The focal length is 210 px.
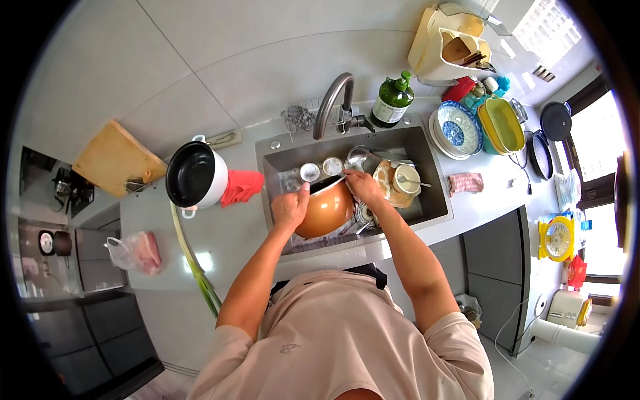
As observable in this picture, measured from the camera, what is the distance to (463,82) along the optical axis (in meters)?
0.544

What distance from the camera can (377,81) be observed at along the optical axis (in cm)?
60.1

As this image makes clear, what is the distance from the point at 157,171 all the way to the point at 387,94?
0.869 metres

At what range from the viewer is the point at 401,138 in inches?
35.48

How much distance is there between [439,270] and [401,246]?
0.102 meters

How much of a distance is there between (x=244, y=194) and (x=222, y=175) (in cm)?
10.2

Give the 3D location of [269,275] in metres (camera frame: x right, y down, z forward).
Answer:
(-0.108, 0.159, 0.414)

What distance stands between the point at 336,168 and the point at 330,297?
56.0 centimetres

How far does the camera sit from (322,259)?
25.67 inches

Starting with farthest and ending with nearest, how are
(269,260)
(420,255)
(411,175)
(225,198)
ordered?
(411,175) > (225,198) > (269,260) > (420,255)

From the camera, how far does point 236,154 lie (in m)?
0.716

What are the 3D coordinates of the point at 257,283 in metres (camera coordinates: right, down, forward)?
(-0.125, 0.166, 0.377)

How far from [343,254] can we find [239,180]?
0.437m

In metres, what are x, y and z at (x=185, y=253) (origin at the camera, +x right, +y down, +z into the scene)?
(-0.516, 0.197, 0.649)

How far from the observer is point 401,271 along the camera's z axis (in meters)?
0.419

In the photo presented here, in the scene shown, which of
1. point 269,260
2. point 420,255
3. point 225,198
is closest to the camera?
point 420,255

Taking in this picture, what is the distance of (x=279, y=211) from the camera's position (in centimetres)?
47.6

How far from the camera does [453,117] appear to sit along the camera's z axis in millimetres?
659

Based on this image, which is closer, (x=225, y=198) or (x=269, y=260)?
(x=269, y=260)

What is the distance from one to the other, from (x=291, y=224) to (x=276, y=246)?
0.063 meters

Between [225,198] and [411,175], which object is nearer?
[225,198]

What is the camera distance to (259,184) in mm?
674
